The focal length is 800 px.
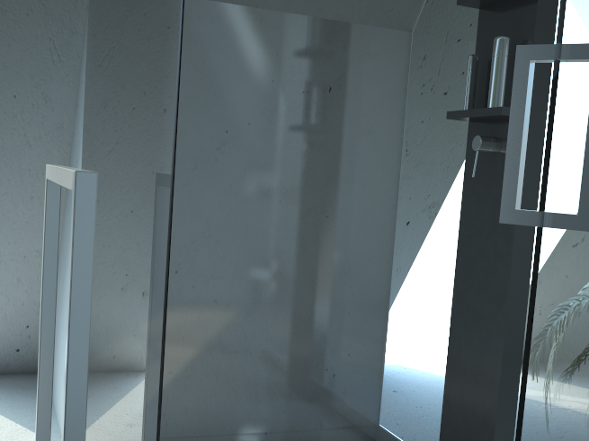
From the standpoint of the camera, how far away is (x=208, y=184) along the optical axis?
2.40 m

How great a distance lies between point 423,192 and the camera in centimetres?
247

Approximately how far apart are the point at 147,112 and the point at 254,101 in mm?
1133

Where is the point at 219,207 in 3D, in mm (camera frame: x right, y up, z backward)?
(-224, 37, -2415)

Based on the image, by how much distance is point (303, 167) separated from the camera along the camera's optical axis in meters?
2.50

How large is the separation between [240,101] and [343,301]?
716 mm

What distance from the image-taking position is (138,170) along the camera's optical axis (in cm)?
138

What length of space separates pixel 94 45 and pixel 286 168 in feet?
2.28

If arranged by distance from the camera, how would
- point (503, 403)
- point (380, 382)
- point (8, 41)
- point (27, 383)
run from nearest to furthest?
point (503, 403), point (8, 41), point (380, 382), point (27, 383)

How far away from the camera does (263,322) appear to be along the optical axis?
8.18 ft

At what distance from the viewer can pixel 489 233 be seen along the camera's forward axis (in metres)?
2.02

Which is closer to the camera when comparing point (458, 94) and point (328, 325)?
point (458, 94)

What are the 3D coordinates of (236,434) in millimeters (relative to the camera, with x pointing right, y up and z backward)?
(-184, -674, -2490)

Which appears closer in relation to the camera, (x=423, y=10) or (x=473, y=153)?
(x=473, y=153)

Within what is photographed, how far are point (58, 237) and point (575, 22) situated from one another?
1.25m

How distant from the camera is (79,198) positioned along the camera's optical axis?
1.09m

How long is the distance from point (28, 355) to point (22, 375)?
3.9 inches

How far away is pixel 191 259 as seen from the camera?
2.40 metres

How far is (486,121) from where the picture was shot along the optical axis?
2.06m

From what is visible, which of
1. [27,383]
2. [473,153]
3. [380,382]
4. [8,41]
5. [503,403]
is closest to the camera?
[503,403]

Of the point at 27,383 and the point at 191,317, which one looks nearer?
the point at 191,317

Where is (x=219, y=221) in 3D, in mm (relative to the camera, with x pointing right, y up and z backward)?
(-225, -3, -2420)

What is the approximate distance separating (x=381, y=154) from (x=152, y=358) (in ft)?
5.04
